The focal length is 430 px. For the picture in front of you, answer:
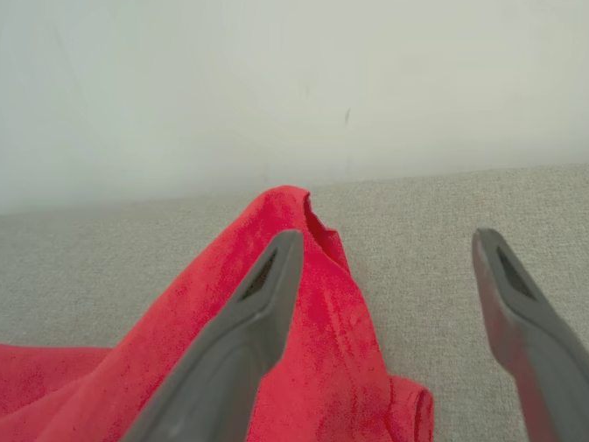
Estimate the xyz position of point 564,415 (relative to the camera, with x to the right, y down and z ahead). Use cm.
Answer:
(4.0, 3.0, 5.8)

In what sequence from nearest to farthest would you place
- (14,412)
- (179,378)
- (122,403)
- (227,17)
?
(179,378) < (122,403) < (14,412) < (227,17)

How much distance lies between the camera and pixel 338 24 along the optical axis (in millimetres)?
379

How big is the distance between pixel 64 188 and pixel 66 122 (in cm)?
10.5

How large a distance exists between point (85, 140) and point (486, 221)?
460 mm

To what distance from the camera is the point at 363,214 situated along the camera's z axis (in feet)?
1.02

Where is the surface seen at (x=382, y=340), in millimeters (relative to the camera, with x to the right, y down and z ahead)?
(46, 63, 224)

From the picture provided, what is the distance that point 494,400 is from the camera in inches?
7.19

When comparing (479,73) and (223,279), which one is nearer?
(223,279)

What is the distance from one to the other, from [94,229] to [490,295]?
0.39 meters

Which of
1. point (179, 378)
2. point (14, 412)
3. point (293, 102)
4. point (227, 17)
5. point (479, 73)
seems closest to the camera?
point (179, 378)

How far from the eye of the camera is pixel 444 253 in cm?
25.6

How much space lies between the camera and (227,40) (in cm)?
41.7

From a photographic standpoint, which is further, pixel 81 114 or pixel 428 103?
pixel 81 114

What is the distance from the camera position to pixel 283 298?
0.09 m

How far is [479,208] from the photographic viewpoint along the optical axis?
0.908 feet

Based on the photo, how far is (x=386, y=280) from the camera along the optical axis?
0.25 meters

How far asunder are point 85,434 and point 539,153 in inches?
16.80

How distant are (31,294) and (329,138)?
281 mm

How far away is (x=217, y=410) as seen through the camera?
70mm

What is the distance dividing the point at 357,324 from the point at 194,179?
39.1 cm

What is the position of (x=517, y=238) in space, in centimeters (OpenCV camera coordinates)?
(13.7, 1.2, 24.5)

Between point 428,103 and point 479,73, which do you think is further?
point 428,103
